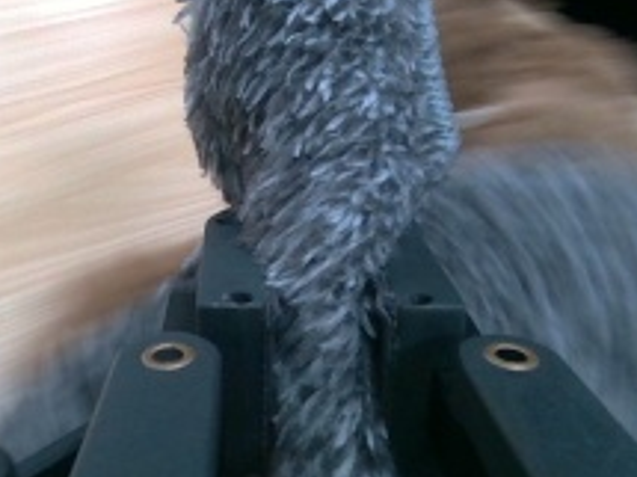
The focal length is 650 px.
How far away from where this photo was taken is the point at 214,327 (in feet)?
0.269

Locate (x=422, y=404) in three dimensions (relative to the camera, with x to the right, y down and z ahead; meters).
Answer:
(0.013, 0.022, 0.084)

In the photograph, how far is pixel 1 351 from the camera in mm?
205

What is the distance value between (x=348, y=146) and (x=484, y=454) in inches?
1.90

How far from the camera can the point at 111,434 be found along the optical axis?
0.061 metres

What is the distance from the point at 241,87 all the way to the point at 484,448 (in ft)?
0.213

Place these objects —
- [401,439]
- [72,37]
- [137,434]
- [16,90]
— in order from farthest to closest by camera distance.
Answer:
1. [72,37]
2. [16,90]
3. [401,439]
4. [137,434]

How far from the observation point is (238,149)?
107 millimetres

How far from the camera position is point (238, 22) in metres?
0.102

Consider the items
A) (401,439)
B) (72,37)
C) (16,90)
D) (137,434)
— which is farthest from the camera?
(72,37)

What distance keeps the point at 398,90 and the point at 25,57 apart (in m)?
0.257

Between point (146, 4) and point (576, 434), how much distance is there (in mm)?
358

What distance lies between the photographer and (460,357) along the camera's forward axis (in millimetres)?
77

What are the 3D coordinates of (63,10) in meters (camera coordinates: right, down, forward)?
(-0.134, -0.119, 0.332)

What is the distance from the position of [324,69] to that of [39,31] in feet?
0.880

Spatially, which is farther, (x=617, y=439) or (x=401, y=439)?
(x=401, y=439)

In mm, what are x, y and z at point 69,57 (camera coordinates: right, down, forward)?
(-122, -89, 310)

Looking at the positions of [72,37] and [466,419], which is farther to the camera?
[72,37]

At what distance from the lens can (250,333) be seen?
8.2 cm

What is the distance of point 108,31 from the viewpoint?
0.335 meters

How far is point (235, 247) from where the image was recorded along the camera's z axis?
9.8 cm

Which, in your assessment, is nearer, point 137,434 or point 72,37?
point 137,434
